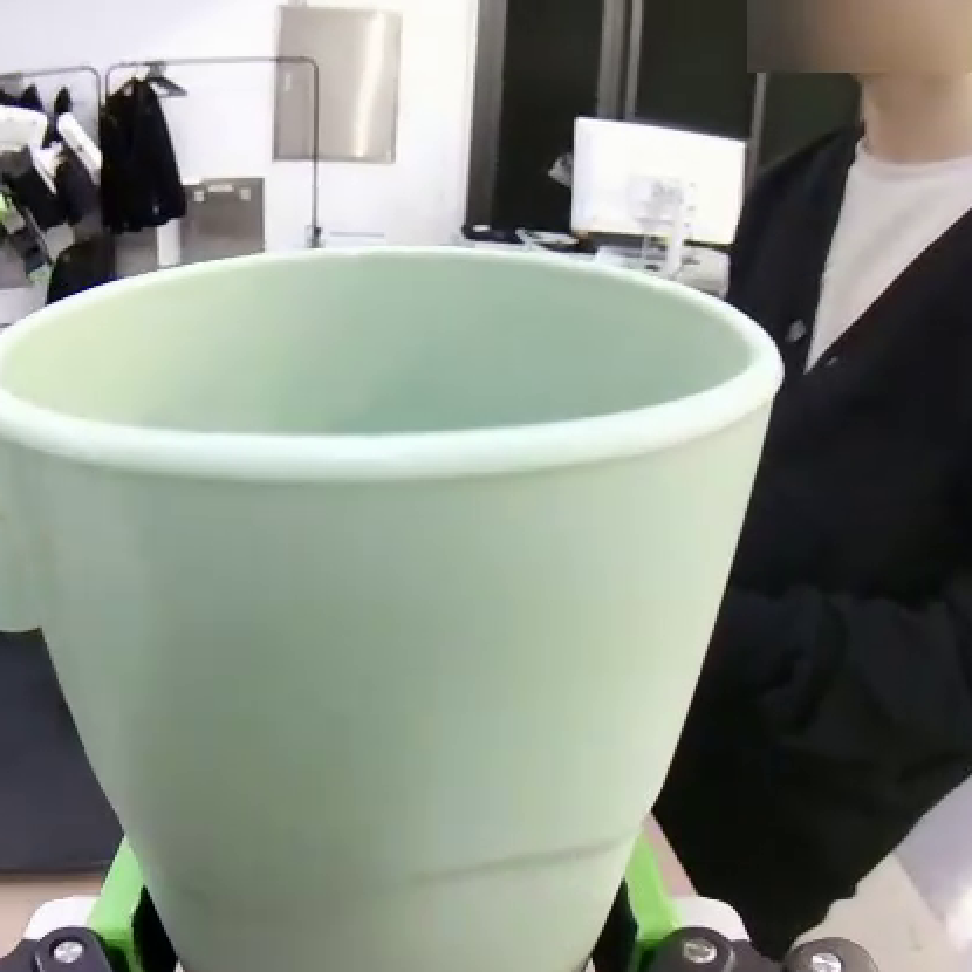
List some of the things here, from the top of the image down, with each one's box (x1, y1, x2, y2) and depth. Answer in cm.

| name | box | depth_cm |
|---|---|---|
| black jacket | [98, 80, 187, 234] | 351.4 |
| white monitor | [571, 117, 747, 246] | 269.1 |

